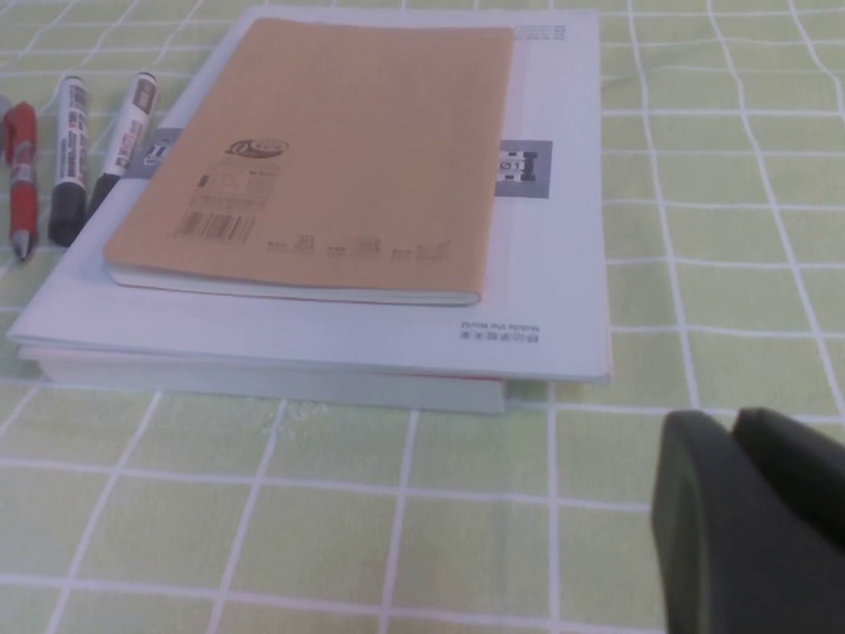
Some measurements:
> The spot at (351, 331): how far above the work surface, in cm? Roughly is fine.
Around 2 centimetres.
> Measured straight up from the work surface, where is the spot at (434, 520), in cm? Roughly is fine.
Around 0 centimetres.
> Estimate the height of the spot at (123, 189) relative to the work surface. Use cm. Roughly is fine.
Around 2 centimetres.
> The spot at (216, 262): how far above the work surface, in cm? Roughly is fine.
Around 3 centimetres.
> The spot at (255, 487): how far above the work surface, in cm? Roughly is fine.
Around 0 centimetres.
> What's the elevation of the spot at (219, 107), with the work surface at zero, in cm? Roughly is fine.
Around 3 centimetres.
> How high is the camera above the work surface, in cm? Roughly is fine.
Around 21 centimetres.
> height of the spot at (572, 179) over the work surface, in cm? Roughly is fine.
Around 2 centimetres.
